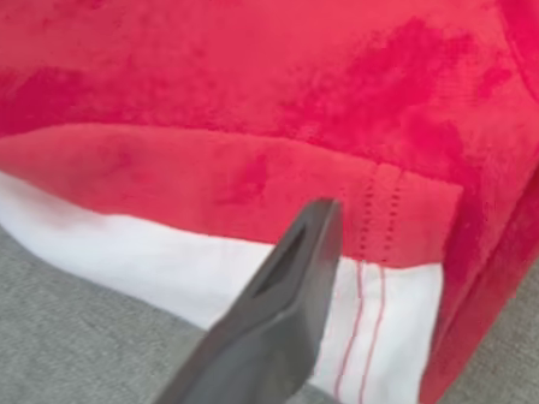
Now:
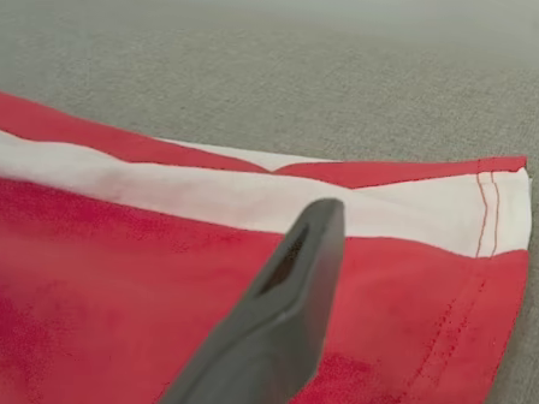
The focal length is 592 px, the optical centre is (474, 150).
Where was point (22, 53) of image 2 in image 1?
out of view
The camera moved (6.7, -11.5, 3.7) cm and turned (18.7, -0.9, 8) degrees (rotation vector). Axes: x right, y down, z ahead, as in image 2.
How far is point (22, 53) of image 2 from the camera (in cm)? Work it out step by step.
Same point in image 1: out of view, so can't triangulate
Depth by eye ≈ 34.4 cm
